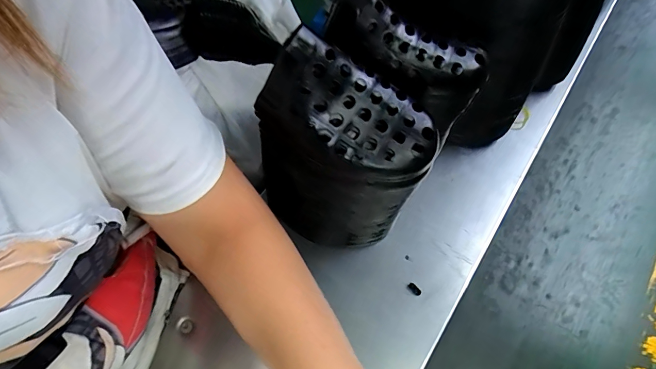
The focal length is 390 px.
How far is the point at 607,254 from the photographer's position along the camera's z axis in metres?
0.42

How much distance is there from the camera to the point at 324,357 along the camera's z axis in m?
0.24

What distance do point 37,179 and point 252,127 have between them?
0.33 metres

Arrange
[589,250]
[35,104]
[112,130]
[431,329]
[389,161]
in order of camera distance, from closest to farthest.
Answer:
[35,104] < [112,130] < [389,161] < [431,329] < [589,250]

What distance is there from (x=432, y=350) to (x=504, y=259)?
5.13 inches

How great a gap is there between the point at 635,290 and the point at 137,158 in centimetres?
48.3

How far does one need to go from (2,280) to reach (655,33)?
808 millimetres

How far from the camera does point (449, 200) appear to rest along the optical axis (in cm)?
43.3

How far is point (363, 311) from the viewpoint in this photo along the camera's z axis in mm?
384

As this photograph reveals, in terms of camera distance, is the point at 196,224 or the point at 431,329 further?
the point at 431,329

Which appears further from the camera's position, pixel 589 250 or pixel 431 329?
pixel 589 250

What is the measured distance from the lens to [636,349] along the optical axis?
37.6 centimetres

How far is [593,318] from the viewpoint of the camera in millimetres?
391

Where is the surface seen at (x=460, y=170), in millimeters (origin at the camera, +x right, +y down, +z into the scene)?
(154, -16, 448)

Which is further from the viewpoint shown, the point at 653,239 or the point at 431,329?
the point at 653,239

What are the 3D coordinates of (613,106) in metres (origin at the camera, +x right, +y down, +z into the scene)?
(0.377, -0.102, 0.510)

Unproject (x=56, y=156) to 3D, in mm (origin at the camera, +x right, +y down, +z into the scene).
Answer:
(-128, -13, 183)

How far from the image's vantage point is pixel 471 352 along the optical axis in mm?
373

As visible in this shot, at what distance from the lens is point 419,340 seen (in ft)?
1.19

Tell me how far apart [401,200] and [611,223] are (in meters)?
0.29

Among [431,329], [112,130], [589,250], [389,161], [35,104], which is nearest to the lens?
[35,104]

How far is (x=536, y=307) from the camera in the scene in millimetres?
397

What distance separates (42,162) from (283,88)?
0.479 feet
